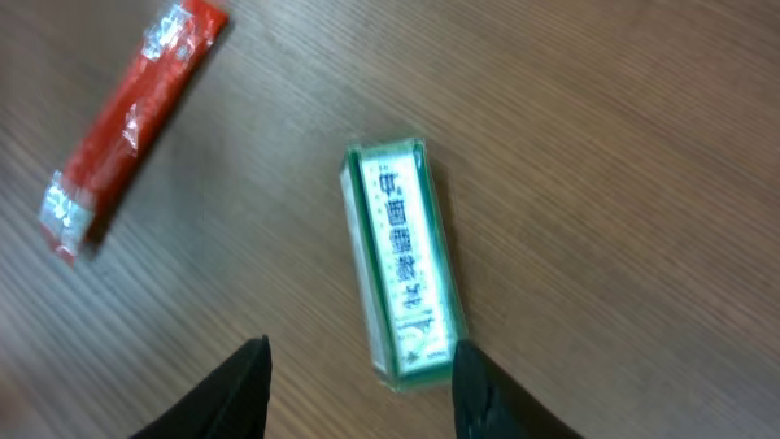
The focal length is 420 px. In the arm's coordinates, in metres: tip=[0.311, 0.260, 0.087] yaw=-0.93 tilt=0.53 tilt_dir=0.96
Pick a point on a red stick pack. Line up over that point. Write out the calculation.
Red stick pack: pixel (86, 186)
Going straight down, the gripper lands at: (392, 307)
Error right in the picture: about -0.159 m
Error up in the picture: about 0.051 m
Picture right, in the arm's axes = (cos(yaw), sin(yaw)) = (cos(-0.93), sin(-0.93)) = (0.598, -0.802)
Picture up, in the arm's axes = (-sin(yaw), cos(yaw)) = (0.802, 0.598)
Move = error right * picture right + error up * picture up = -0.159 * (0.598, -0.802) + 0.051 * (0.802, 0.598) = (-0.054, 0.158) m
Target = tip + move = (0.311, 0.260) + (-0.054, 0.158) = (0.257, 0.418) m
Length of the move = sqrt((-0.054)^2 + 0.158^2) = 0.167 m
Lined up already (within 0.02 m)? 0.167 >= 0.02, so no
